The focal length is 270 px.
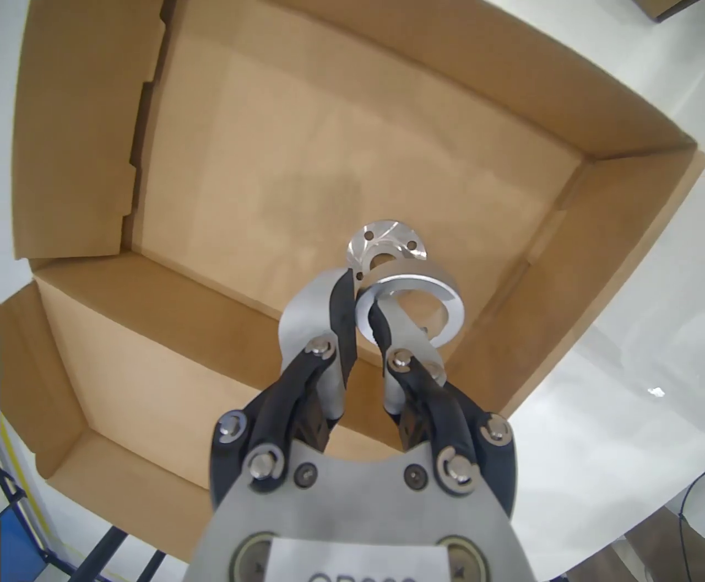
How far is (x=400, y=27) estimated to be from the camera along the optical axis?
0.12 metres

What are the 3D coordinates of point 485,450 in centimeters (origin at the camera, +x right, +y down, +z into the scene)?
(3.5, 4.1, 6.7)

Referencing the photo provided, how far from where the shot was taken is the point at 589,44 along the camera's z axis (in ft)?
0.43

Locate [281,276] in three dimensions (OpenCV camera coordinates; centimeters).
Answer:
(-5.3, -1.2, 20.4)

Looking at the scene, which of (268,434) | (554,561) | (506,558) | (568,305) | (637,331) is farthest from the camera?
(554,561)

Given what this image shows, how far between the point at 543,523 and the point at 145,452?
43.7cm

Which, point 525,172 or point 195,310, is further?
point 195,310

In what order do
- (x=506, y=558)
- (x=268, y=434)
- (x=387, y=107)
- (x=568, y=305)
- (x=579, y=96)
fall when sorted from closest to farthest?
(x=506, y=558) < (x=268, y=434) < (x=579, y=96) < (x=568, y=305) < (x=387, y=107)

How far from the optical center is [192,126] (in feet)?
0.57

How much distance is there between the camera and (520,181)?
6.42 inches

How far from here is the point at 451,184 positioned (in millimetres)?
169

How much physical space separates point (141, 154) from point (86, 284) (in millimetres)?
101

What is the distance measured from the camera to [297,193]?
0.18m

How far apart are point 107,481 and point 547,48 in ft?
1.47

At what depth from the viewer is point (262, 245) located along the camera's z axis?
0.649ft

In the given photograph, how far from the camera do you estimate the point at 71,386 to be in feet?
0.72

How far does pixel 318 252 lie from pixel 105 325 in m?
0.15

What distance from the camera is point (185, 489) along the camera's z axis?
25.5 cm

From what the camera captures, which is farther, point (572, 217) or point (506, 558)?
point (572, 217)

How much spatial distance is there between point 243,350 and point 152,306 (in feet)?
0.24

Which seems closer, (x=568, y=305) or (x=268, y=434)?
(x=268, y=434)

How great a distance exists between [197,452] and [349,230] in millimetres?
237

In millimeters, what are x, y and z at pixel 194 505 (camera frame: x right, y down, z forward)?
(-158, 214, 250)
